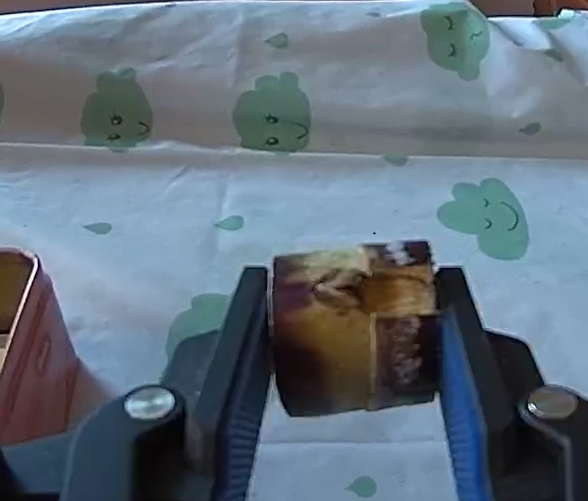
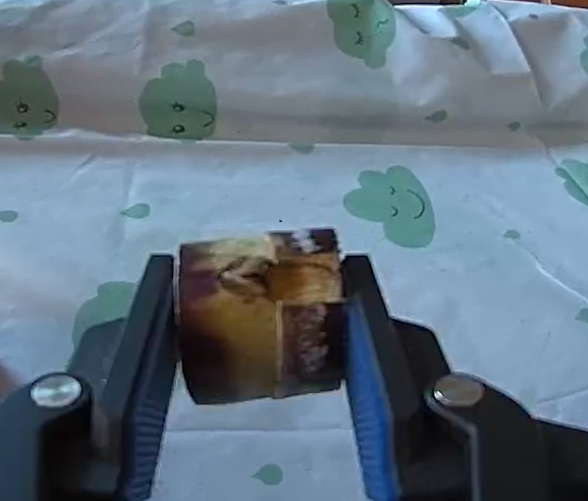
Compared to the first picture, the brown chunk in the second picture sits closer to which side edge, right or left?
Left.
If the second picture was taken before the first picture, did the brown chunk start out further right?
No.
